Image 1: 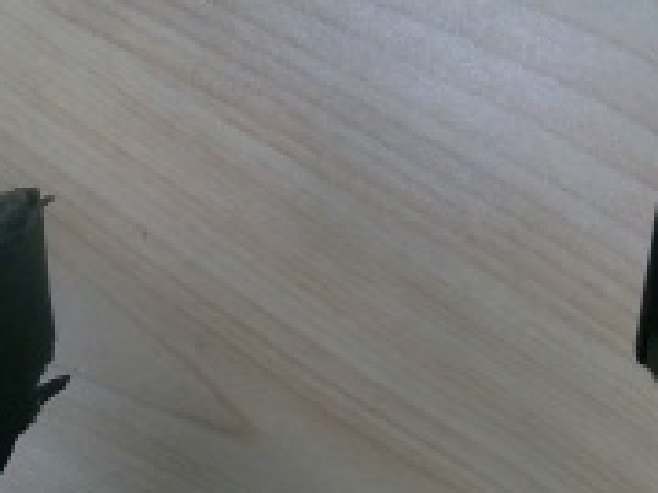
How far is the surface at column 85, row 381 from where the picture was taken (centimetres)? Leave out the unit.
14.9

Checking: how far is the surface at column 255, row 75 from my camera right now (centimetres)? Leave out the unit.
14.4

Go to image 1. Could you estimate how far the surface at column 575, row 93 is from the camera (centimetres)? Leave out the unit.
15.5

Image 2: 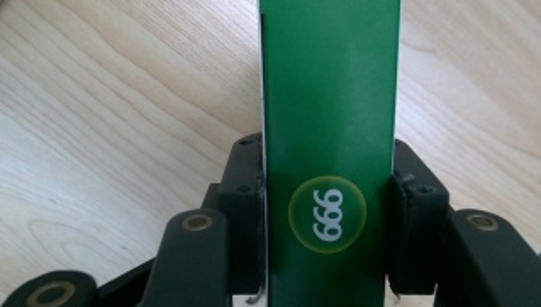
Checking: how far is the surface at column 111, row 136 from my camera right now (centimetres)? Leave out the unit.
21.1

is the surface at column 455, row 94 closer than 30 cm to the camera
yes

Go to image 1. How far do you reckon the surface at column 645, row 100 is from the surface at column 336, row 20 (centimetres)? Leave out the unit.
6.3

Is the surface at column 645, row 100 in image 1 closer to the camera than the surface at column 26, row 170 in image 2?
yes

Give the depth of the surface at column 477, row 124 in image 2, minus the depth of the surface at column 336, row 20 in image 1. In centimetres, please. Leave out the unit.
7.9

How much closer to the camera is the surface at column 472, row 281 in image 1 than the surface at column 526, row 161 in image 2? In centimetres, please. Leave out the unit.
7.2

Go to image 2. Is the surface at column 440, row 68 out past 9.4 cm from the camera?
yes

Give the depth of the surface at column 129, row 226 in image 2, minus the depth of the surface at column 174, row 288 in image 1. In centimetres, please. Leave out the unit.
7.3

